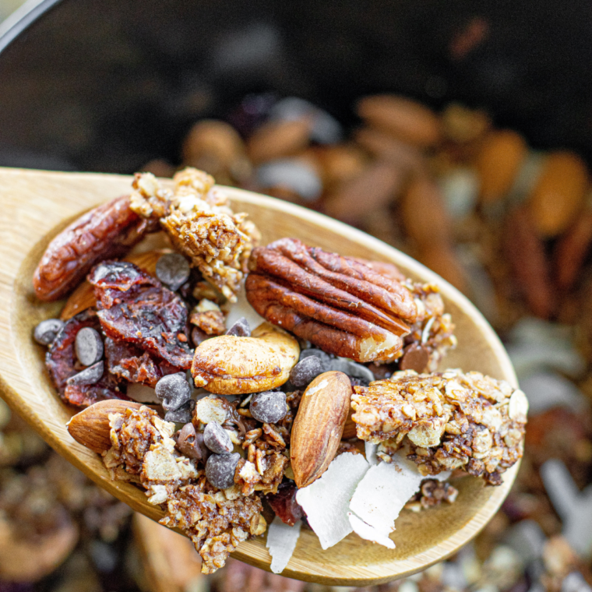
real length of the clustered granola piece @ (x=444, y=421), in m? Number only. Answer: 0.031
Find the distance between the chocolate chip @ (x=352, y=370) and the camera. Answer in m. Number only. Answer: 0.134
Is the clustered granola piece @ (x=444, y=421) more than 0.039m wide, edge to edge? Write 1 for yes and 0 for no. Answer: 0
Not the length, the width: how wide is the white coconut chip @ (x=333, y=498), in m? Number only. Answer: 0.010
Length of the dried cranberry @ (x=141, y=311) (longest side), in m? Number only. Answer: 0.025
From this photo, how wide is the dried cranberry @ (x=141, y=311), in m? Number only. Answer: 0.014
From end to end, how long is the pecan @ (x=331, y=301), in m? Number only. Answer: 0.032
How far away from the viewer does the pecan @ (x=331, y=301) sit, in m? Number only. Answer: 0.130
